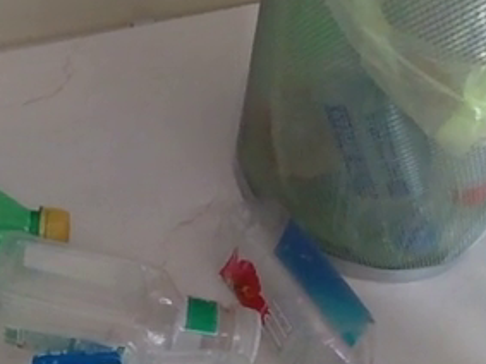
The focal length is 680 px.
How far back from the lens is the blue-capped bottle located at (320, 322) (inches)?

16.9 inches.

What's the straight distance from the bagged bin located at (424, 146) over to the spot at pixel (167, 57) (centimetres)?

31.4 centimetres.

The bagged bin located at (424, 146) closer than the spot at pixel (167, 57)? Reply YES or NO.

YES.

